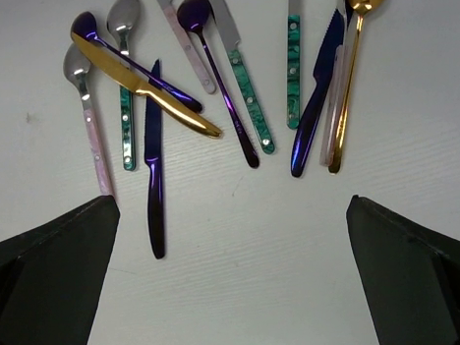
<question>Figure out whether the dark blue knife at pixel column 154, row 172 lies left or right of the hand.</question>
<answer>Left, I think.</answer>
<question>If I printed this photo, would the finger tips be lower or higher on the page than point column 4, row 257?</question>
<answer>The finger tips are higher in the photo.</answer>
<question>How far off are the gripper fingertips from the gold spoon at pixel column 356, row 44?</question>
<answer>That's about 10.9 in.</answer>
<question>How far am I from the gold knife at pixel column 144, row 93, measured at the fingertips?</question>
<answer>Looks like 11.7 in.</answer>
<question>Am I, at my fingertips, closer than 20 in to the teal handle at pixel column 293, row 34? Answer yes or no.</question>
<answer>Yes.</answer>
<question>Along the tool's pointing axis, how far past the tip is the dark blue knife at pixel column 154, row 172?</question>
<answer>That'd be 6.7 in.</answer>
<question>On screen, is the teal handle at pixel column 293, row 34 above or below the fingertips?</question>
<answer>The teal handle at pixel column 293, row 34 appears above the fingertips in the picture.</answer>
